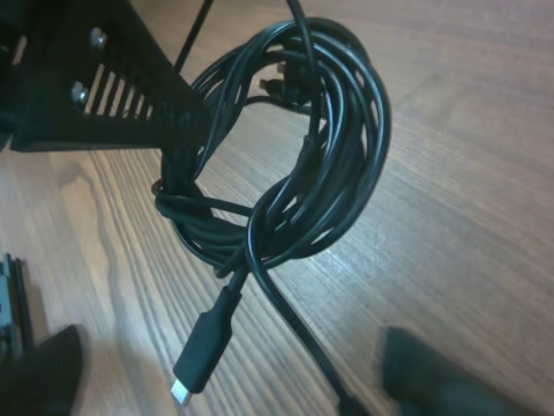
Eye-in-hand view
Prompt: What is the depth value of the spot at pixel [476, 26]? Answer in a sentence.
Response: The spot at pixel [476, 26] lies at roughly 14.0 in from the camera.

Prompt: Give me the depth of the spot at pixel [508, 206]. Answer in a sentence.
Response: The camera sees the spot at pixel [508, 206] at a depth of 10.2 in.

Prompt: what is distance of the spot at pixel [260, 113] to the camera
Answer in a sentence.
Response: The spot at pixel [260, 113] is at a depth of 16.0 in.

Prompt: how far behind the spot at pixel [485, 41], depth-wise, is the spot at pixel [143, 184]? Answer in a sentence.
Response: Subtracting the depth of the spot at pixel [485, 41] from that of the spot at pixel [143, 184] gives 3.1 in.

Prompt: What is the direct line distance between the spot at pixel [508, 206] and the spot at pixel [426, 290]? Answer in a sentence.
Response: The direct distance between the spot at pixel [508, 206] and the spot at pixel [426, 290] works out to 3.1 in.

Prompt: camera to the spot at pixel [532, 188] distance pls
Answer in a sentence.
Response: The range from the camera to the spot at pixel [532, 188] is 10.2 in.

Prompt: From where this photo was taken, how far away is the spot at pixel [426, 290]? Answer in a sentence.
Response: In camera coordinates, the spot at pixel [426, 290] has a depth of 9.7 in.

